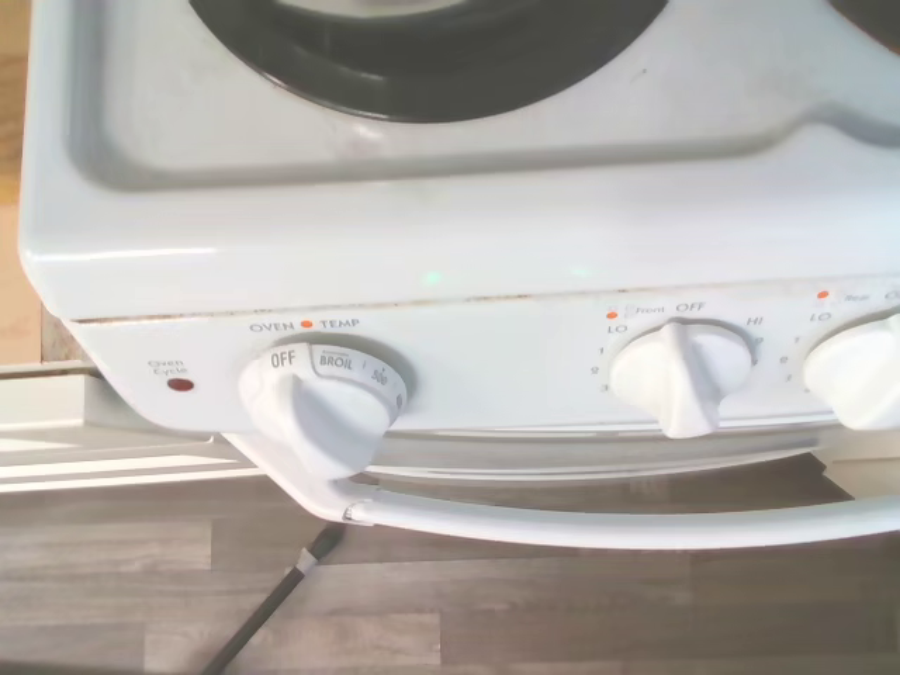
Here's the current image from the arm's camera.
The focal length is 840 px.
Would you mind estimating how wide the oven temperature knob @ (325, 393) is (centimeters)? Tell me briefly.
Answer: The true width of the oven temperature knob @ (325, 393) is 5.4 centimeters.
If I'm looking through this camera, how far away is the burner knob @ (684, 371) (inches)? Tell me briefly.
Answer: The range from the camera to the burner knob @ (684, 371) is 11.3 inches.
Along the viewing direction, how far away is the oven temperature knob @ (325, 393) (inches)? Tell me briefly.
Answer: The distance between the lens and the oven temperature knob @ (325, 393) is 11.4 inches.
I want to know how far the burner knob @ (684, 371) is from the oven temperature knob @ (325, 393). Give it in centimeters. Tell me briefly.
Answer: As the crow flies, the burner knob @ (684, 371) to the oven temperature knob @ (325, 393) is 12.3 centimeters.
